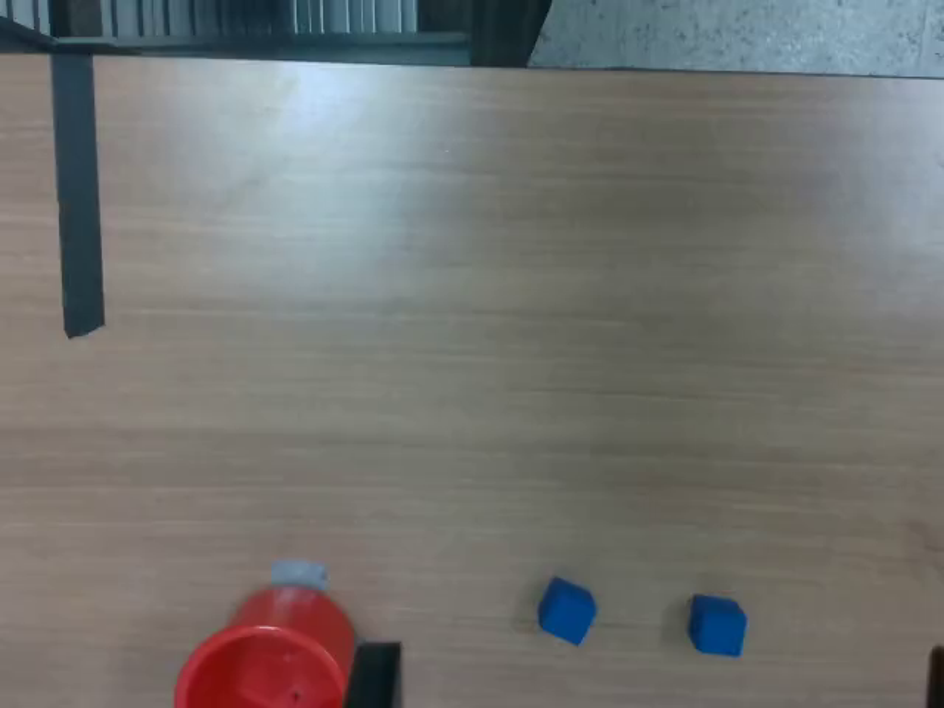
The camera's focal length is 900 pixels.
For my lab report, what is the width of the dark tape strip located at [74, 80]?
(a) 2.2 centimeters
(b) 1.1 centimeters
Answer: a
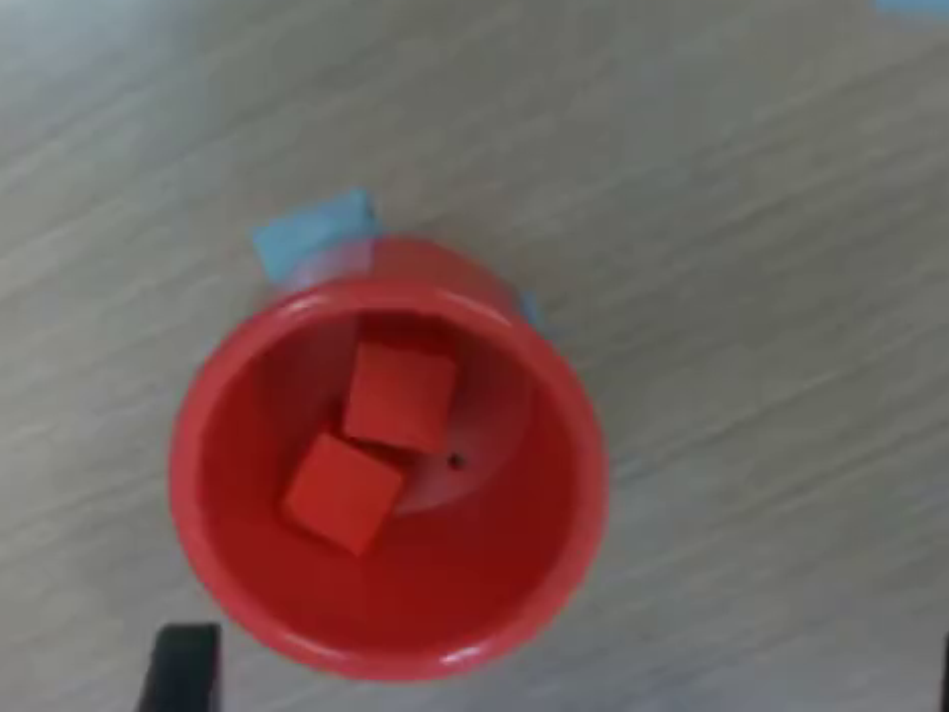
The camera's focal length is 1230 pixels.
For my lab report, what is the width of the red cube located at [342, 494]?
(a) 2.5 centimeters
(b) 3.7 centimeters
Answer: a
